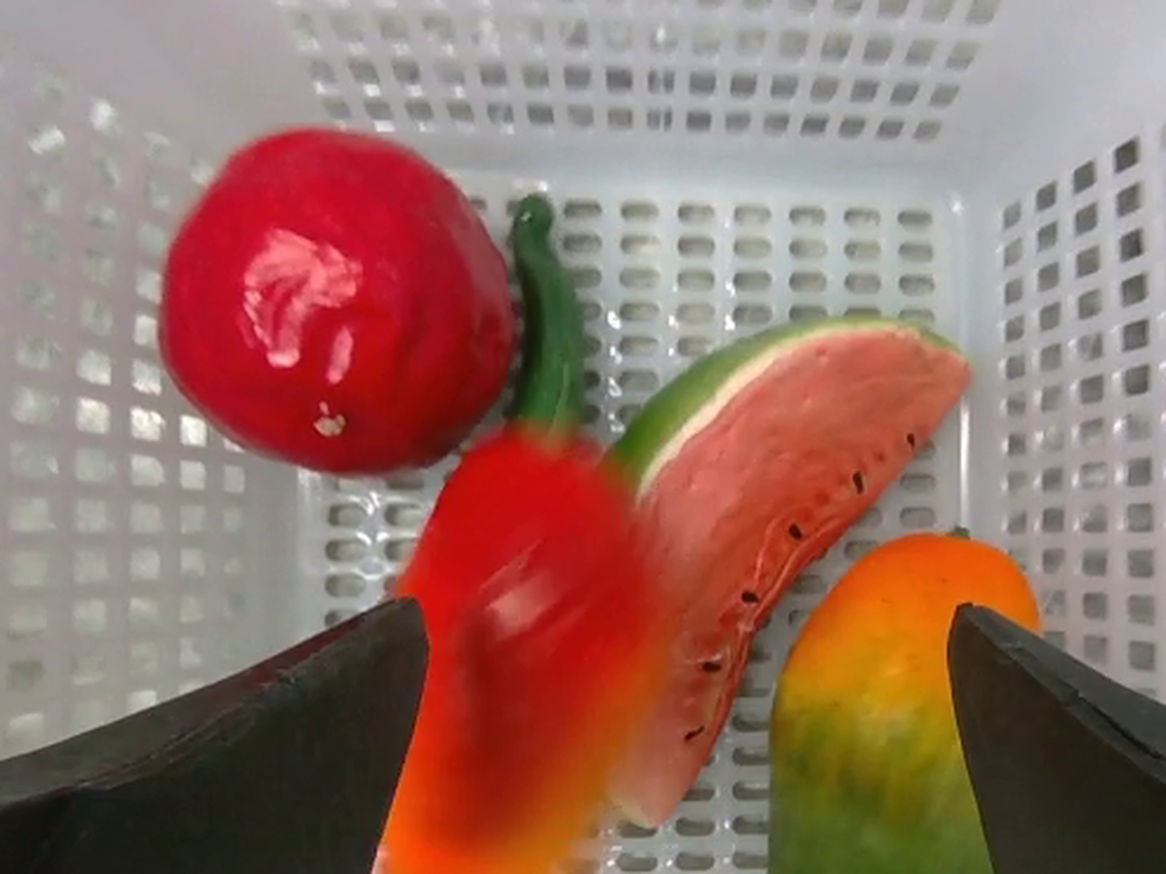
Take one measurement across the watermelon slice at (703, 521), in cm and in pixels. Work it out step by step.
Physical span ≈ 5.3 cm
Edges: (618, 461), (789, 581)
Span in the image = √((789 - 618)² + (581 - 461)²) = 209 px
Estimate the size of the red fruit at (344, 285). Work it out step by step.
Physical span ≈ 7.0 cm
Edges: (300, 464), (381, 140)
Span in the image = √((381 - 300)² + (464 - 140)²) = 334 px
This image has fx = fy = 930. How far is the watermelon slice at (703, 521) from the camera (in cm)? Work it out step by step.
Depth = focal length × physical span / span in the image = 930 × 5.3 / 209 = 23.6 cm
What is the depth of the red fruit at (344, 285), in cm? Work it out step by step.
Depth = focal length × physical span / span in the image = 930 × 7.0 / 334 = 19.5 cm
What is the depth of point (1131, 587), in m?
0.213
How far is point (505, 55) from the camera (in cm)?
22.2
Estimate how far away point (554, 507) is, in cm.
18.7
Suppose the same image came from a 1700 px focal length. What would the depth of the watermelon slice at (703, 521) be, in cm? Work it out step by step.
Depth = focal length × physical span / span in the image = 1700 × 5.3 / 209 = 43.1 cm
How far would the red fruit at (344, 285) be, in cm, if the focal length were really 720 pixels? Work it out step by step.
Depth = focal length × physical span / span in the image = 720 × 7.0 / 334 = 15.1 cm
